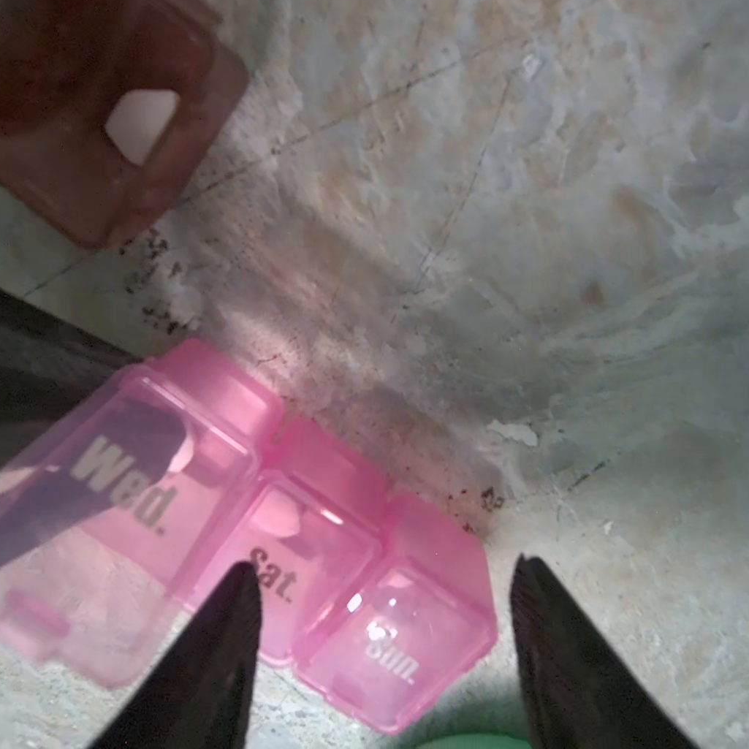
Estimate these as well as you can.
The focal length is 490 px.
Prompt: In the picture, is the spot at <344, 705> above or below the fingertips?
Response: Below.

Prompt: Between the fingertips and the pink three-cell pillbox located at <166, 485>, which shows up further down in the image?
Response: The fingertips.

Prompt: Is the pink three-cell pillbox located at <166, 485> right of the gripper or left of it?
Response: Left.

